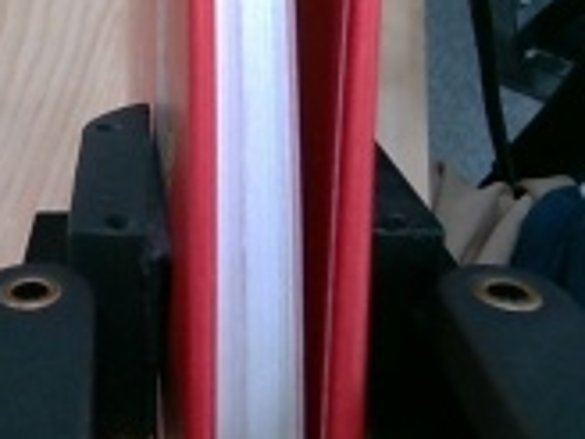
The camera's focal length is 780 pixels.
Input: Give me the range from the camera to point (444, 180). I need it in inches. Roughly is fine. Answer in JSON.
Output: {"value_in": 20}
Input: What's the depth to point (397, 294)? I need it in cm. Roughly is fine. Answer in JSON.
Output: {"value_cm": 9}
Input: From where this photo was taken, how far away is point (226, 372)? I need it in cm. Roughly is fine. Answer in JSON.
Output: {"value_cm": 7}
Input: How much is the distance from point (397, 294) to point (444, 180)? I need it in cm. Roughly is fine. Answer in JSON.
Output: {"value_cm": 42}
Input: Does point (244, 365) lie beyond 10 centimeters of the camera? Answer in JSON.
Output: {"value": false}
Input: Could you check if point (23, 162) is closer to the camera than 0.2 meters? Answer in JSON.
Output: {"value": false}
